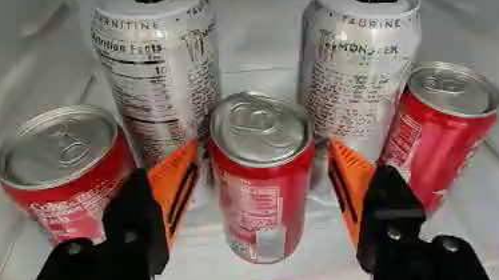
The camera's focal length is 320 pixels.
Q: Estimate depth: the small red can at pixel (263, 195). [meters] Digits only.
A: 0.16
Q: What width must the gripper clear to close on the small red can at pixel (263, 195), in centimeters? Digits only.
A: 5
